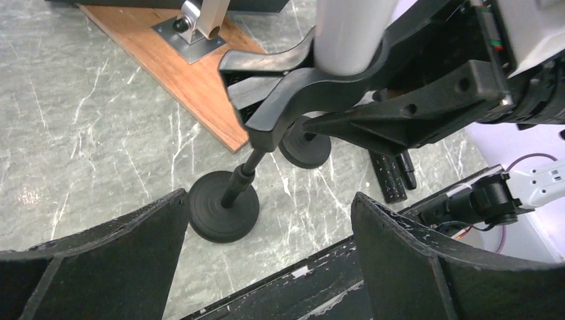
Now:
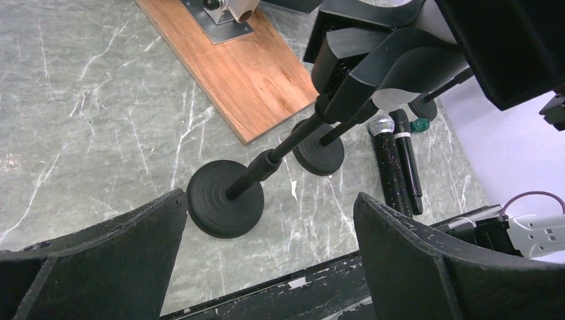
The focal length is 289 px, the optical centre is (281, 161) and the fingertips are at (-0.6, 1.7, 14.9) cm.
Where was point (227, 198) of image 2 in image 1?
[223, 206]
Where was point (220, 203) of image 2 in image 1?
[216, 212]
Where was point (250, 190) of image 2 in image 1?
[243, 195]
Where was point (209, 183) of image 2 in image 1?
[204, 195]
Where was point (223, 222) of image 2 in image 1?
[223, 229]
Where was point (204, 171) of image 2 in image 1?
[199, 185]
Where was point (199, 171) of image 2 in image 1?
[194, 186]
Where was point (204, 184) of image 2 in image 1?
[200, 197]
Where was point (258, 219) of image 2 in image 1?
[255, 220]
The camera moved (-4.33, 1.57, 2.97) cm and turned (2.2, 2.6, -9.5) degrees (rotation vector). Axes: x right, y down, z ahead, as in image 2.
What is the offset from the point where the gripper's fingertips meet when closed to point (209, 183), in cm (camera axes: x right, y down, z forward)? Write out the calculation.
Same point in image 1: (204, 195)
Lens distortion: small
Corrected for the turn = (204, 195) rotated by (-2.2, -2.6, 9.5) degrees = (184, 192)
Shift in x = 184 - 209 = -25 px
Pixels from centre = 184 - 281 = -97 px
Depth = (focal length * move right - pixels from centre * move ahead) / shift = (289 * (-4.33) - (-97) * 2.97) / (-25) = (-1251.37 - (-288.09)) / (-25) = -963.28 / (-25) = 38.5 cm
Right of the camera ~ -9.7 cm
Down from the camera ~ 2.8 cm
From the fingertips = (right, down, depth) - fingertips = (-9.7, 2.8, 38.5) - (-0.6, 1.7, 14.9) = (-9.1, 1.1, 23.6) cm
Between the fingers? no
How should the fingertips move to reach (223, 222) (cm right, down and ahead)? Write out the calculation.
Same point in image 1: (223, 229)
Lens distortion: small
Corrected for the turn = (223, 229) rotated by (-2.2, -2.6, 9.5) degrees = (197, 230)
Shift in x = 197 - 223 = -26 px
Pixels from centre = 197 - 281 = -84 px
Depth = (focal length * move right - pixels from centre * move ahead) / shift = (289 * (-4.33) - (-84) * 2.97) / (-26) = (-1251.37 - (-249.48)) / (-26) = -1001.89 / (-26) = 38.5 cm
Right of the camera = (x - centre x) * depth / focal length = (223 - 281) * 38.5 / 289 = -7.7 cm
Down from the camera = (y - centre y) * depth / focal length = (222 - 161) * 38.5 / 289 = 8.1 cm
From the fingertips = (right, down, depth) - fingertips = (-7.7, 8.1, 38.5) - (-0.6, 1.7, 14.9) = (-7.1, 6.4, 23.6) cm
Between the fingers? no
